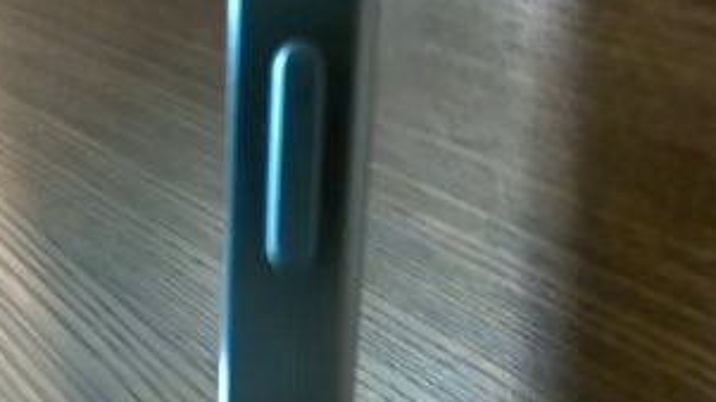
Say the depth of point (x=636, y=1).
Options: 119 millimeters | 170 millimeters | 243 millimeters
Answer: 119 millimeters
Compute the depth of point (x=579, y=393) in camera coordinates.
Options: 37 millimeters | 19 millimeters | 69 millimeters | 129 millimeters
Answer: 129 millimeters
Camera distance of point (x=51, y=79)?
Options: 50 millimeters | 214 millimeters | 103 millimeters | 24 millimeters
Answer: 214 millimeters
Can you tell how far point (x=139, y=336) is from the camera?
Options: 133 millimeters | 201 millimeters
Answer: 201 millimeters
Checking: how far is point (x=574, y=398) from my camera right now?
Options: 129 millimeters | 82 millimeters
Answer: 129 millimeters
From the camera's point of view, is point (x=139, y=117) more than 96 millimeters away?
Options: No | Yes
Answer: Yes
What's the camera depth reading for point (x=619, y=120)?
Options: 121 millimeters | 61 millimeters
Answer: 121 millimeters
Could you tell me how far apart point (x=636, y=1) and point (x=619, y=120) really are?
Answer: 17 millimeters
